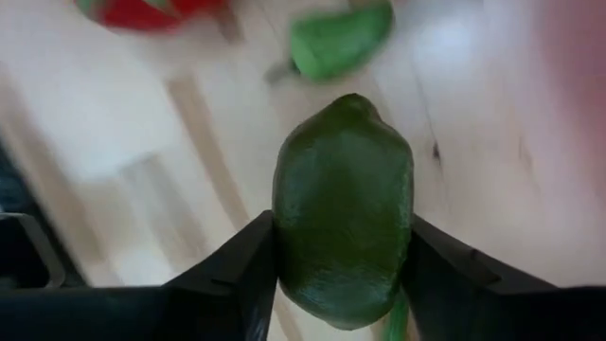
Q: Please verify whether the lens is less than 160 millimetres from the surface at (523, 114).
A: Yes
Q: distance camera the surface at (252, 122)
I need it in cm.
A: 13.7 centimetres
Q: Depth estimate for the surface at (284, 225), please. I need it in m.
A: 0.090 metres
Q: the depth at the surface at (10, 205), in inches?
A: 6.3 inches
